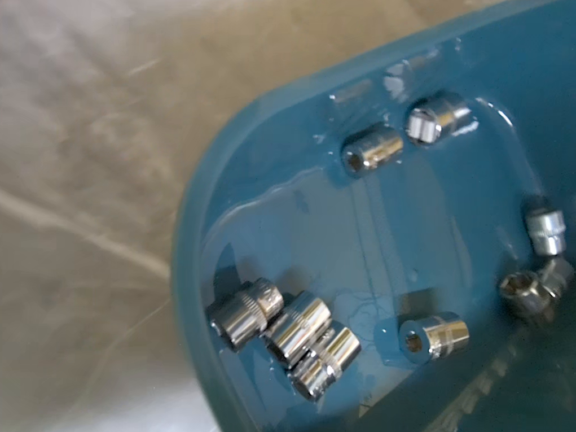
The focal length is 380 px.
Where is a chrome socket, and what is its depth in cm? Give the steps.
Position in the image: (432, 337)
Edge pixels: (400, 345), (467, 329)
Span in the image = √((467 - 400)² + (345 - 329)²) = 69 px
Physical span ≈ 3.2 cm
Depth = focal length × physical span / span in the image = 380 × 3.2 / 69 = 17.6 cm
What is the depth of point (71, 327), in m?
0.126
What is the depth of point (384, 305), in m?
0.173
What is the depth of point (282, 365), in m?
0.148
